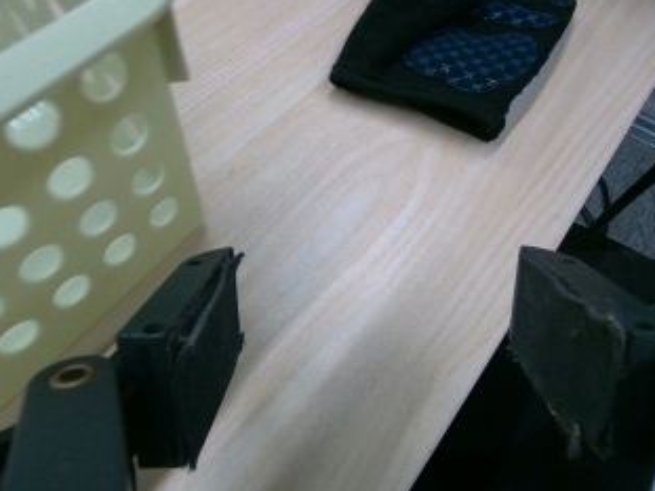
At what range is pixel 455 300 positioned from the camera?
141 millimetres

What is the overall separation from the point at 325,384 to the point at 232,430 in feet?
0.09

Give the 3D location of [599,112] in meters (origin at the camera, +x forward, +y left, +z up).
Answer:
(0.185, -0.113, 0.055)

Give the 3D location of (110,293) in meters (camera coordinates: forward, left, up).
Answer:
(0.130, 0.061, -0.014)

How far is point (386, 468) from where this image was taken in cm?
11.7

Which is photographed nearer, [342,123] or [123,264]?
[123,264]

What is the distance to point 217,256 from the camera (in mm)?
93

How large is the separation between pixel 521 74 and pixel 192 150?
0.423 ft

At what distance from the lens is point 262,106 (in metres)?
0.18

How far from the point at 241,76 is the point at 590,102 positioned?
0.480 feet

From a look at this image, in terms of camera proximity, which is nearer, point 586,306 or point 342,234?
point 586,306

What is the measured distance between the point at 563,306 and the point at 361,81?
5.05 inches

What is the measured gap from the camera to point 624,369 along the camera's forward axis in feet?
0.21

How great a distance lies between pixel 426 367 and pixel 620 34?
193 millimetres

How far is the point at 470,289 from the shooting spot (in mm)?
143

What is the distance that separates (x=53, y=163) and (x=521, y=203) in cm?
14.1

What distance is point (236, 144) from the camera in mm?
169

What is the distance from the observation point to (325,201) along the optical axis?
15.8cm

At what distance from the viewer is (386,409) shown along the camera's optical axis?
0.12 m

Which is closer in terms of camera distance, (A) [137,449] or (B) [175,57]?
(A) [137,449]

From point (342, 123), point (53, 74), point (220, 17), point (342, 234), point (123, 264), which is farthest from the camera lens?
point (220, 17)

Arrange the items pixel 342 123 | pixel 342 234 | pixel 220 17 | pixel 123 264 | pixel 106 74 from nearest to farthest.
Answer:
pixel 106 74, pixel 123 264, pixel 342 234, pixel 342 123, pixel 220 17

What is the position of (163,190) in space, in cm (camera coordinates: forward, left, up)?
(12.2, 4.3, 1.4)
